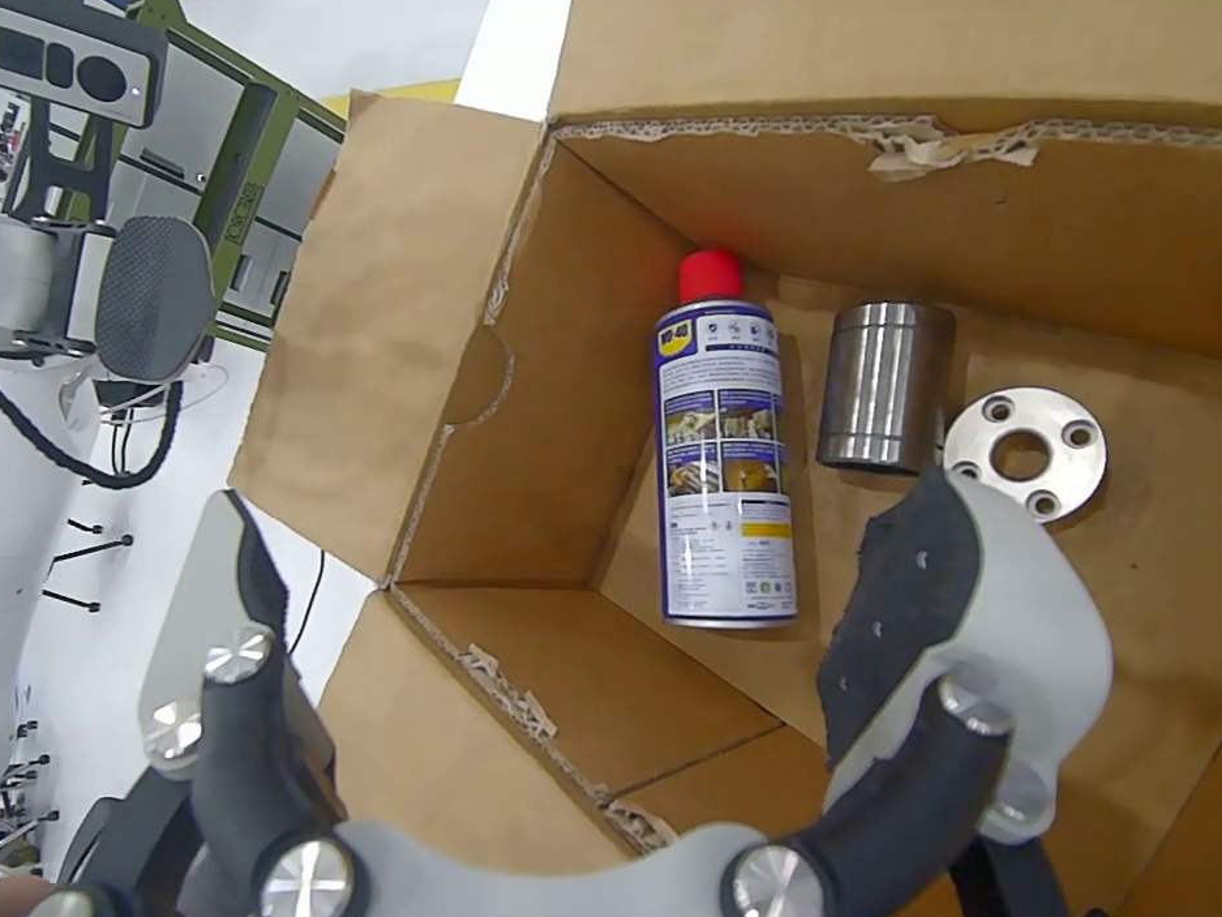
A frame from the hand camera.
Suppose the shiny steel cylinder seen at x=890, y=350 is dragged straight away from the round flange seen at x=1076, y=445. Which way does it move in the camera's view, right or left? left
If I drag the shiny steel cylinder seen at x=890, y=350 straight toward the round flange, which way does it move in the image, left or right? right
